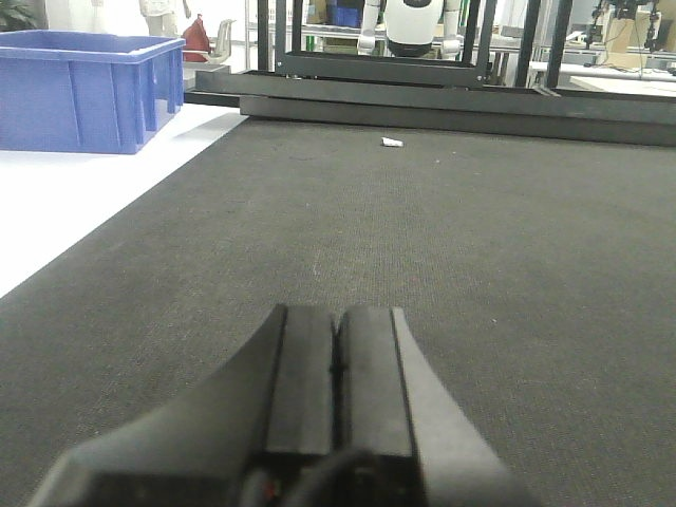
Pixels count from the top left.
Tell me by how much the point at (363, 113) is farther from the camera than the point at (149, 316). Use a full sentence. Measured from the camera, the point at (363, 113) sits behind the point at (149, 316) by 61.9 centimetres.
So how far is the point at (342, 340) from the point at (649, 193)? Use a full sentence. The Euclidean distance from the point at (342, 340) to the point at (649, 193) measures 74.7 centimetres.
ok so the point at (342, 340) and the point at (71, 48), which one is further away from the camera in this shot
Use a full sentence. Of the pair the point at (342, 340) and the point at (71, 48), the one farther out is the point at (71, 48).
